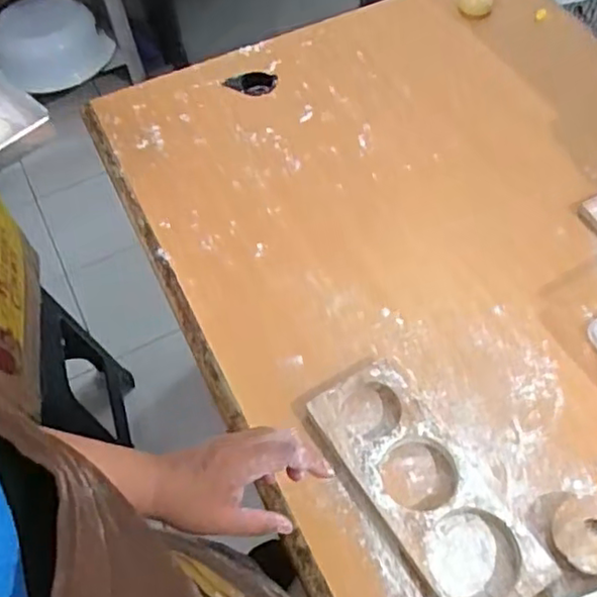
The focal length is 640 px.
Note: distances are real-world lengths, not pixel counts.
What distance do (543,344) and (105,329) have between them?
1.169m

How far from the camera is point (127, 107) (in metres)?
0.882

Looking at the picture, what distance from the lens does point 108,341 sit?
60.91 inches

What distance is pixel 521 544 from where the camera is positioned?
534 mm

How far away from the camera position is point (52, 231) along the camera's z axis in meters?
1.711

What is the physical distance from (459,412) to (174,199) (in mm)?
424

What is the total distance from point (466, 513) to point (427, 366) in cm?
15.1

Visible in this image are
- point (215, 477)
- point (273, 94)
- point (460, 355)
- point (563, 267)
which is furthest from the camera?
point (273, 94)

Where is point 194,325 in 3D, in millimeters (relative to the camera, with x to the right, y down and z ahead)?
(-113, 30, 708)

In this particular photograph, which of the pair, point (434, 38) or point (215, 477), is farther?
point (434, 38)

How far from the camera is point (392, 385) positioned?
0.621 m

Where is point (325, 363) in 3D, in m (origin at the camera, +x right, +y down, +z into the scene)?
(0.028, 0.067, 0.665)

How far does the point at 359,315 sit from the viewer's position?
27.08 inches

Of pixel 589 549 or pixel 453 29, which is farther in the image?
pixel 453 29

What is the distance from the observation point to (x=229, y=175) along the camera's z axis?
2.688ft

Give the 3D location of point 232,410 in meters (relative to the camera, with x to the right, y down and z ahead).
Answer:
(-0.066, 0.113, 0.651)

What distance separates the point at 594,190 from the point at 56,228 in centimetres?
137.7

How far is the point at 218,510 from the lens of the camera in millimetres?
485

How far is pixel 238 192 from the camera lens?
31.86 inches

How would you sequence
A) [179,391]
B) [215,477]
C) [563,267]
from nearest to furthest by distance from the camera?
1. [215,477]
2. [563,267]
3. [179,391]

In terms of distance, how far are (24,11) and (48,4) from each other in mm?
69

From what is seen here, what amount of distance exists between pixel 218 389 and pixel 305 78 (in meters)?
0.474

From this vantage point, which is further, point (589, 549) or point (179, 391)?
point (179, 391)
